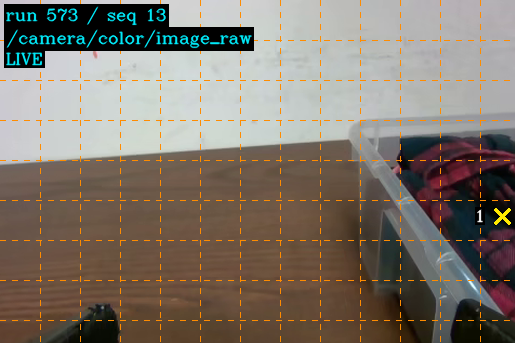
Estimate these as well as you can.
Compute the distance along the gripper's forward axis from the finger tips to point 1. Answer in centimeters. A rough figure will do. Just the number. 11
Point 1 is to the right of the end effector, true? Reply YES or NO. YES
